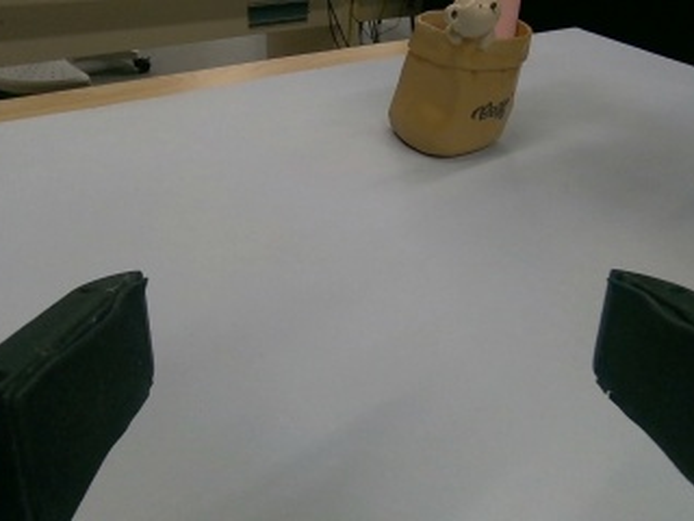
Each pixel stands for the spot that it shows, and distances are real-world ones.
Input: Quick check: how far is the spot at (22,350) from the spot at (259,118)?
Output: around 0.319 m
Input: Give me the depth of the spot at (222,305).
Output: around 0.208 m
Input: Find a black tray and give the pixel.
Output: black tray not found
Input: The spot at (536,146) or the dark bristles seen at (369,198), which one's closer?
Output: not in this picture
